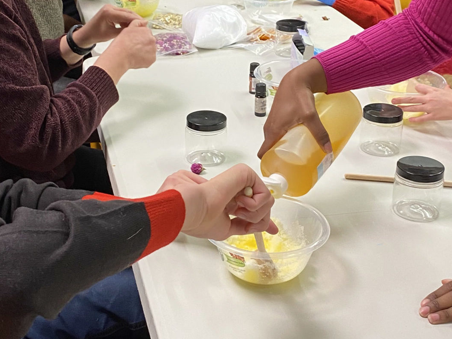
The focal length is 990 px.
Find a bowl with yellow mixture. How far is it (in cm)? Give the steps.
Position in the image: (277, 246)
Opposite edges: (229, 271), (325, 218)
Size in pixels = sqrt((325 - 229)^2 + (271 - 218)^2) = 110 px
Real size: about 14.1 cm
Distance = focal length * real size / size in pixels = 990 * 14.1 / 110 = 126.9 cm
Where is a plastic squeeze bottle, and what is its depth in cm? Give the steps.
Position in the image: (307, 150)
Opposite edges: (271, 189), (355, 97)
Size in pixels = sqrt((355 - 271)^2 + (189 - 97)^2) = 125 px
Real size: about 17.7 cm
Distance = focal length * real size / size in pixels = 990 * 17.7 / 125 = 140.2 cm
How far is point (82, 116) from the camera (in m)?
1.607
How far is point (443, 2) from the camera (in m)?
1.470
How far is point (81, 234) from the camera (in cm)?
105.9
